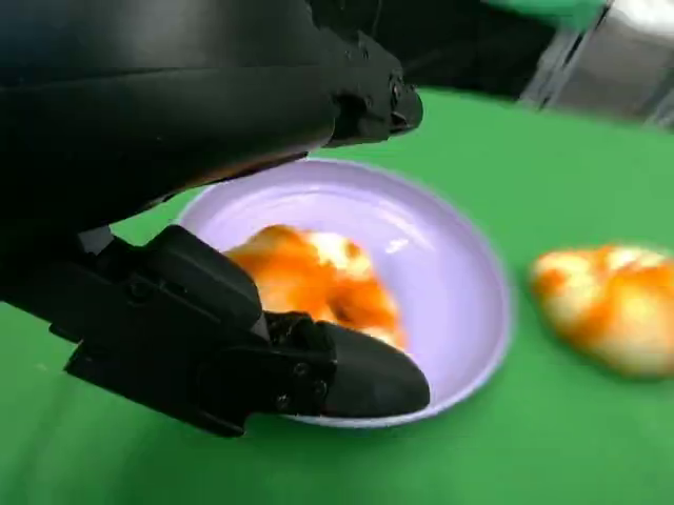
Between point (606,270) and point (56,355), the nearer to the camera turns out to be point (56,355).
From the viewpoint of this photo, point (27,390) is 18 cm away.
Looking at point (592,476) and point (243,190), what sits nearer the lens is point (592,476).
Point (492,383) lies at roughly 23 cm from the camera.
